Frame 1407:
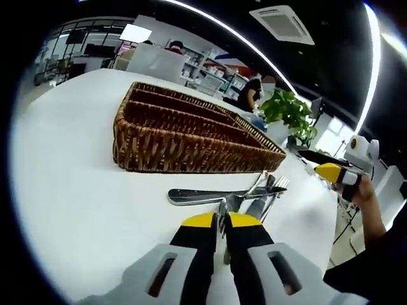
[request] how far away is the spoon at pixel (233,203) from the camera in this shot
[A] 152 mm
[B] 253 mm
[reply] [A]
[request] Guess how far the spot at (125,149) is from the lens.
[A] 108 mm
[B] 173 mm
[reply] [A]
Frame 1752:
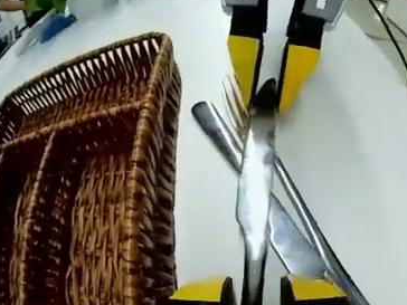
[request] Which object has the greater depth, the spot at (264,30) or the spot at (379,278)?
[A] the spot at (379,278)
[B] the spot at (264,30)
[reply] [B]
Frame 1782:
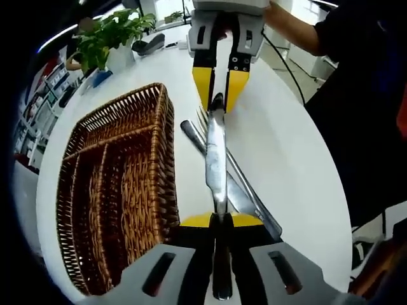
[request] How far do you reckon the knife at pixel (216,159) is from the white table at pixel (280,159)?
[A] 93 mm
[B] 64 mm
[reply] [A]
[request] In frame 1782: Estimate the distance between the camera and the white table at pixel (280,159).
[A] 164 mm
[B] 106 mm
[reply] [A]
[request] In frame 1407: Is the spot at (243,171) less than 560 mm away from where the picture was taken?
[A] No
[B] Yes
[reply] [B]
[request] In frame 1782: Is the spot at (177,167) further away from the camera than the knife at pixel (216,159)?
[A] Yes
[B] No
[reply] [A]
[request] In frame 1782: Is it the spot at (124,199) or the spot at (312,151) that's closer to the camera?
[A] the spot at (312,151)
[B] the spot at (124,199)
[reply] [B]
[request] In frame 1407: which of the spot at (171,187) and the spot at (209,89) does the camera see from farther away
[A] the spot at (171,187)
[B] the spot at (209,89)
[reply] [B]
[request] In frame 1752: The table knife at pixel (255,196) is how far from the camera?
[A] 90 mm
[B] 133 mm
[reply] [B]
